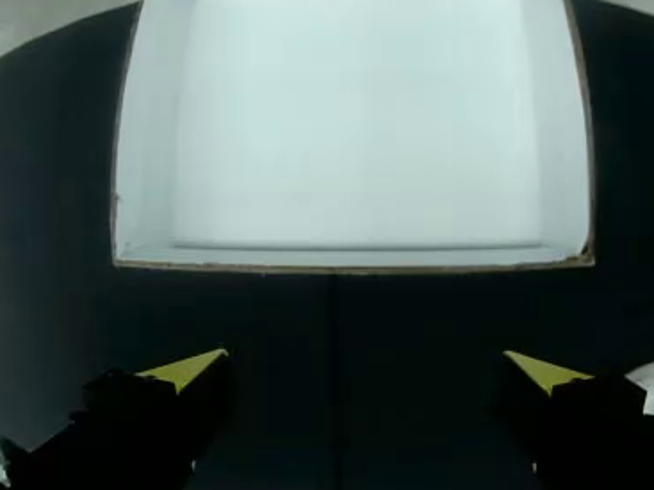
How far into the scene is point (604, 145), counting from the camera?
Somewhere near 0.313 meters.
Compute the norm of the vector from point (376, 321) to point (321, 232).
The distance is about 0.100 meters.
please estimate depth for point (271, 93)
About 0.350 meters.
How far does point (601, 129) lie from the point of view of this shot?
I'd say 0.312 meters.
